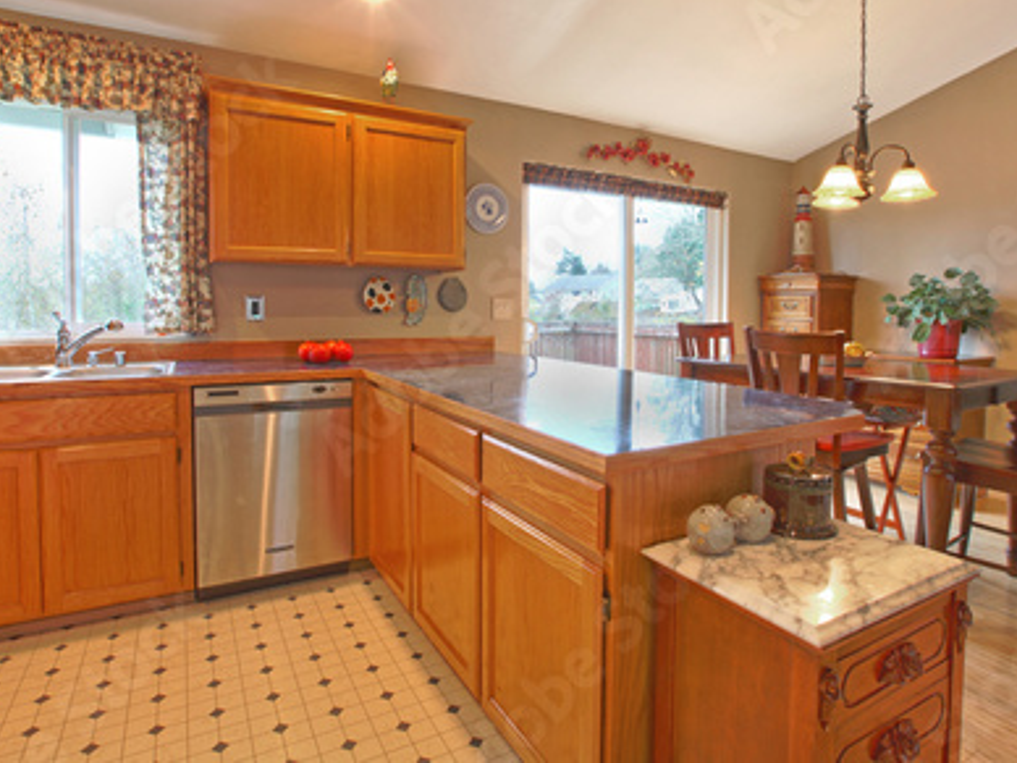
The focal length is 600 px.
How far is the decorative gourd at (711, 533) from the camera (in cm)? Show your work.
Opposite edges: (711, 503), (711, 555)
Actual span ≈ 9.8 cm
Span in pixels = 555 - 503 = 52 px
Depth = focal length * actual span / span in pixels = 600 * 9.8 / 52 = 113.1 cm
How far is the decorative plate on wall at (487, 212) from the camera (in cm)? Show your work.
Opposite edges: (487, 183), (487, 235)
Actual span ≈ 30.0 cm
Span in pixels = 235 - 183 = 52 px
Depth = focal length * actual span / span in pixels = 600 * 30.0 / 52 = 346.2 cm
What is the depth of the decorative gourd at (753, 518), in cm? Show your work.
Opposite edges: (726, 512), (774, 512)
Actual span ≈ 9.7 cm
Span in pixels = 774 - 726 = 48 px
Depth = focal length * actual span / span in pixels = 600 * 9.7 / 48 = 121.2 cm
